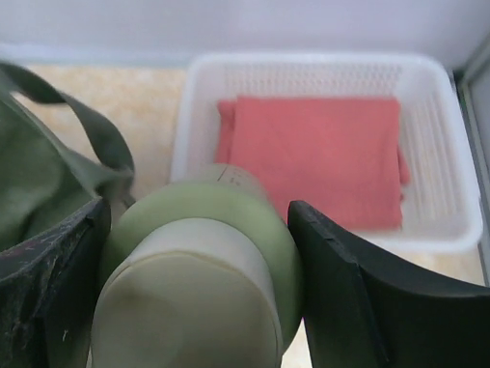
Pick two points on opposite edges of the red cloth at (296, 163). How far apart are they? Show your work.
Actual size: about 25.8 cm
Endpoints: (222, 162), (406, 165)
Apparent size = sqrt((406 - 222)^2 + (165 - 162)^2) = 184 px
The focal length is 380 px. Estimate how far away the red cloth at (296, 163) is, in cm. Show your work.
Depth = focal length * actual size / apparent size = 380 * 25.8 / 184 = 53.3 cm
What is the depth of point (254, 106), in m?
0.56
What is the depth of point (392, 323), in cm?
6.1
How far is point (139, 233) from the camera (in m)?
0.11
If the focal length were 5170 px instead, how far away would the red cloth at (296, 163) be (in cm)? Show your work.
Depth = focal length * actual size / apparent size = 5170 * 25.8 / 184 = 724.9 cm
